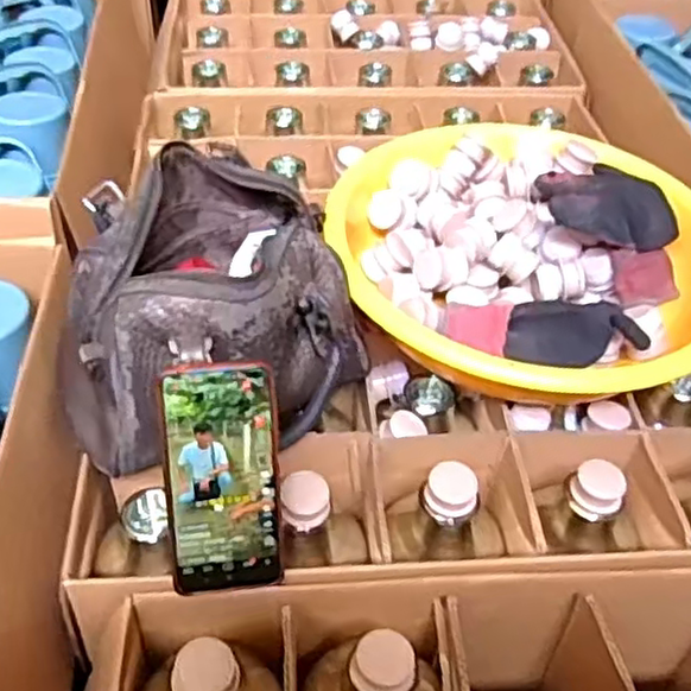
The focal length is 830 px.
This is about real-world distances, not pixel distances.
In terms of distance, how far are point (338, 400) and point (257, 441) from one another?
239 millimetres

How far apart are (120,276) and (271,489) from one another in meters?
0.19

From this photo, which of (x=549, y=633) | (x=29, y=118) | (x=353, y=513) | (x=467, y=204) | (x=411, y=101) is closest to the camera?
(x=549, y=633)

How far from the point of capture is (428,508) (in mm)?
654

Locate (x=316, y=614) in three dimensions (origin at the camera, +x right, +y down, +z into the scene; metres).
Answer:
(-0.022, 0.205, 0.630)

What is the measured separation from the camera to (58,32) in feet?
3.57

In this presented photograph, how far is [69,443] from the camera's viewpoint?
668 millimetres

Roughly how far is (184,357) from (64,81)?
0.62 metres

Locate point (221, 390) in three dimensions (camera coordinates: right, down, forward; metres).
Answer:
(-0.083, 0.030, 0.551)

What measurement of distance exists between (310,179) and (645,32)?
1.704 feet

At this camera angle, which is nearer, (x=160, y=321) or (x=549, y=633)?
(x=160, y=321)

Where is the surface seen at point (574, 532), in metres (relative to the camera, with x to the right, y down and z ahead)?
(0.187, 0.153, 0.677)

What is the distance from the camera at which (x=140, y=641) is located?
605 millimetres

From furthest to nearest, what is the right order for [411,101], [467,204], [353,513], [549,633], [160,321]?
[411,101]
[467,204]
[353,513]
[549,633]
[160,321]

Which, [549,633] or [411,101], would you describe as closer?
[549,633]

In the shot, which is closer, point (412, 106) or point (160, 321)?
point (160, 321)

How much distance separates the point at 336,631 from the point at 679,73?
84.0 cm

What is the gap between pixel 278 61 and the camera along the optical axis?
3.814ft

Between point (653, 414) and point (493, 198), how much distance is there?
0.25 m

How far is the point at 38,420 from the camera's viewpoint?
2.088ft

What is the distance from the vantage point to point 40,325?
2.206 feet

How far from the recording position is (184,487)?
56.0cm

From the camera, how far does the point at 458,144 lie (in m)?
0.83
